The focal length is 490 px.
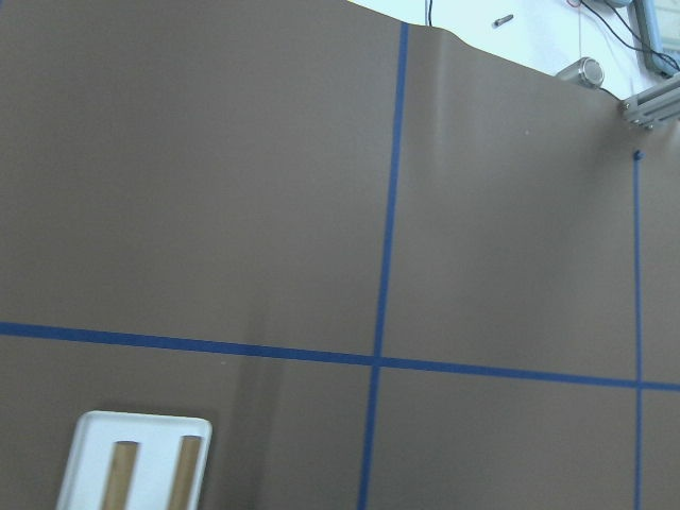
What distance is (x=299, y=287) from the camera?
504 millimetres

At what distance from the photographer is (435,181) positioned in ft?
1.915

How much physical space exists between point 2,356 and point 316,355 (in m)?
0.272

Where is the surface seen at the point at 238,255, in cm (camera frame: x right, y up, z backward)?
(-9.9, 0.2, -47.9)

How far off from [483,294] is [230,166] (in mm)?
339

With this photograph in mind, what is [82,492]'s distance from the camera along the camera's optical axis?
1.341 feet

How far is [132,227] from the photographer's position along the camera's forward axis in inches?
17.27

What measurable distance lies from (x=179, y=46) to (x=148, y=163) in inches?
4.58

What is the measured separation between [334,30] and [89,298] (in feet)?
1.202

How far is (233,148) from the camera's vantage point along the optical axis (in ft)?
1.577

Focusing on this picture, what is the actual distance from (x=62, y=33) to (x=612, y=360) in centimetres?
76.8

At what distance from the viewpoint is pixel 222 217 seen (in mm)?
474

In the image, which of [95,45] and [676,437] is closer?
[95,45]

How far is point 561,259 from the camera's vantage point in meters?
0.669

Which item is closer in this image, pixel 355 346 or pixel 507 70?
pixel 355 346

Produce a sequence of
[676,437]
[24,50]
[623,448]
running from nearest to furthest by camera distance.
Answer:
[24,50] → [623,448] → [676,437]

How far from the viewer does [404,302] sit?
0.558m

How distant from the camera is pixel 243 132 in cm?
48.6

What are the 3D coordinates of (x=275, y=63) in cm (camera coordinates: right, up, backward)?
(-6.6, 19.9, -50.4)

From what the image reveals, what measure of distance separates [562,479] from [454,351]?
0.830 ft

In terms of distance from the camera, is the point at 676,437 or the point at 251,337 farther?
the point at 676,437

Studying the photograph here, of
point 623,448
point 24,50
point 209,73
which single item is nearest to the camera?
point 24,50

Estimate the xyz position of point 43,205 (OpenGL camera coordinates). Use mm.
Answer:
(-247, 44, -410)
